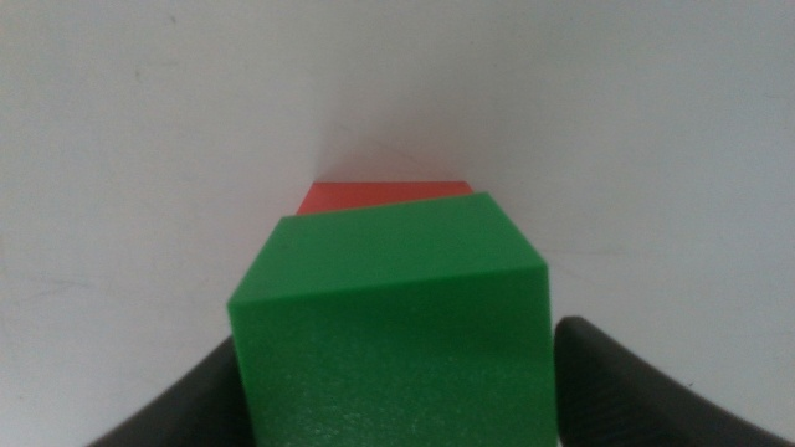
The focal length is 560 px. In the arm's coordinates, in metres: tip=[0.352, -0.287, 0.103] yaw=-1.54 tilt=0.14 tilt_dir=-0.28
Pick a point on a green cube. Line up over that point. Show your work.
Green cube: pixel (391, 324)
Going straight down, the gripper lands at: (421, 361)
Gap right in the image: about -0.006 m
Gap up in the image: about 0.019 m
Image right, in the arm's axes = (cos(yaw), sin(yaw)) = (cos(-1.54), sin(-1.54)) = (0.031, -1.000)
Image up, in the arm's axes = (-sin(yaw), cos(yaw)) = (1.000, 0.031)
Move = gap right * image right + gap up * image up = -0.006 * (0.031, -1.000) + 0.019 * (1.000, 0.031) = (0.019, 0.007) m
Goal = tip + move = (0.352, -0.287) + (0.019, 0.007) = (0.371, -0.280) m
Length of the move = sqrt(0.019^2 + 0.007^2) = 0.02025 m
Lined up before the move (within 0.02 m)? 0.02025 >= 0.02, so no
